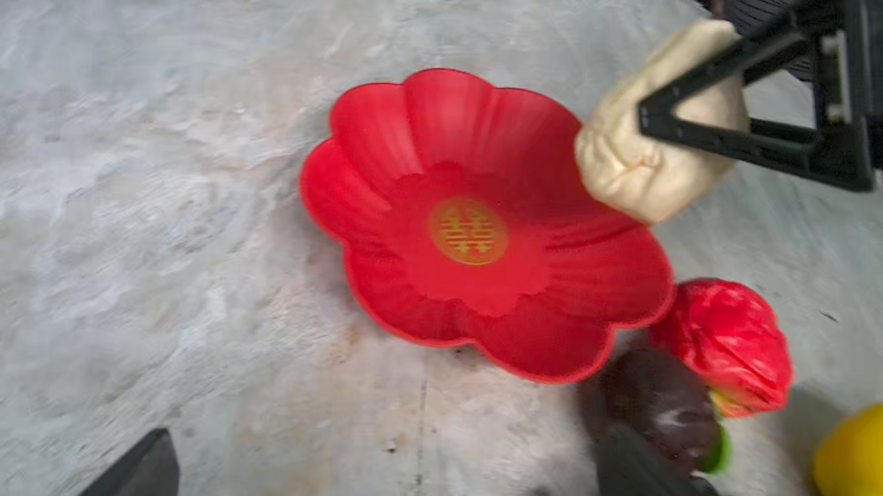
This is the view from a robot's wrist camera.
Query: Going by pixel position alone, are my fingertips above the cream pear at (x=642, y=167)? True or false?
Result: False.
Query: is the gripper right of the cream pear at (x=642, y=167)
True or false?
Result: False.
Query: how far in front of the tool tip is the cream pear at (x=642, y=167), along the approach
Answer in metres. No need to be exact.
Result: 0.13 metres along the approach axis.
